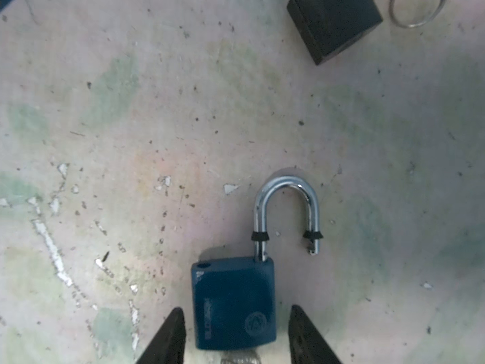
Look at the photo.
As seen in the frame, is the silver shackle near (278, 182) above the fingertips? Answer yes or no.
Yes
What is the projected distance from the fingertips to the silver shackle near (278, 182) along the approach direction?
0.037 metres
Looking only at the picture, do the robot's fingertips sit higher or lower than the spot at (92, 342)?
Higher
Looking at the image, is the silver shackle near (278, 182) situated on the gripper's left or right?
Right
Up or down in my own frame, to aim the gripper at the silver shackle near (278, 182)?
Up
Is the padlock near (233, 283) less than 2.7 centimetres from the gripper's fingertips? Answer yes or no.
Yes
